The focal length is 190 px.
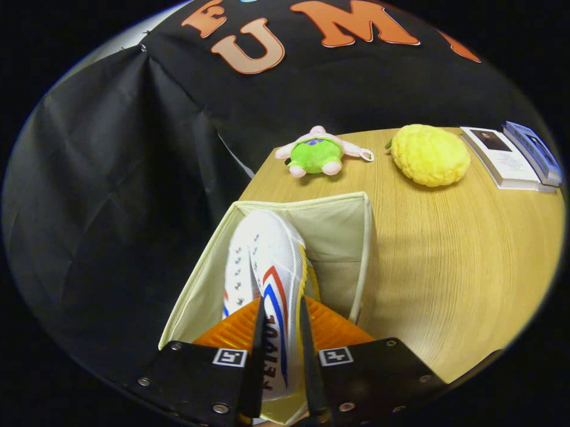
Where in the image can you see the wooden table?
(462, 255)

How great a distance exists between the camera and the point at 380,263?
28.5 cm

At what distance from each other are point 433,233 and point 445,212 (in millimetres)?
65

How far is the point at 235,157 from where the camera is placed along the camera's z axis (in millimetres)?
1029

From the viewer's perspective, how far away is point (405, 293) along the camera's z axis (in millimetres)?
228

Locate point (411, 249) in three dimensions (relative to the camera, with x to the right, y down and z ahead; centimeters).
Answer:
(21.2, 6.8, 27.2)

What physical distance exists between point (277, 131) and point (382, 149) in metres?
0.524

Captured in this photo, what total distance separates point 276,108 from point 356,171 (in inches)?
20.53

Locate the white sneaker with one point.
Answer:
[266, 267]

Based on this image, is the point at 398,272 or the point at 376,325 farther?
the point at 398,272

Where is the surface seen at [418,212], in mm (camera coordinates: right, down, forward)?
(257, -6, 312)

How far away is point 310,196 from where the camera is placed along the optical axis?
49.4cm

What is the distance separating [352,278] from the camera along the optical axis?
27.0cm

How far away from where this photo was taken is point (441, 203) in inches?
11.53

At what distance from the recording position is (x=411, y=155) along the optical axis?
0.305 m

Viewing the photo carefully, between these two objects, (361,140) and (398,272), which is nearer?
(398,272)

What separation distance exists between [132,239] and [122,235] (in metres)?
0.055

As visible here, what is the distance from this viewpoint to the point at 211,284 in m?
0.215

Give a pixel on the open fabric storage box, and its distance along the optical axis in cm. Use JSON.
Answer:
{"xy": [336, 219], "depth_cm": 20.8}

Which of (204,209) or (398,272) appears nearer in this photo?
(398,272)
